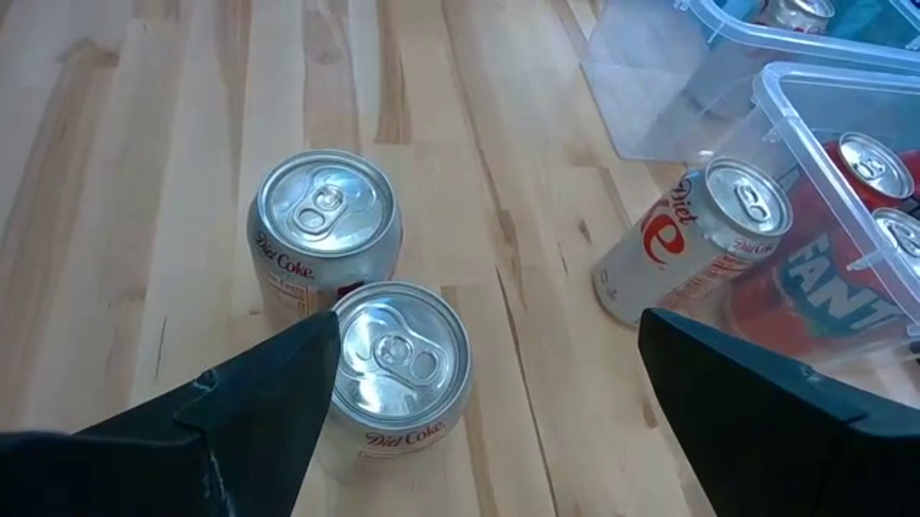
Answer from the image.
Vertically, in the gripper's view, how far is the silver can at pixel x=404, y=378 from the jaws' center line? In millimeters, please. Down by 41 mm
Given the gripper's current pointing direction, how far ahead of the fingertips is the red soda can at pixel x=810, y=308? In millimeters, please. 170 mm
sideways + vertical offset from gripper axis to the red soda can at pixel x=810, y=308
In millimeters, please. Right by 215 mm, down by 78 mm
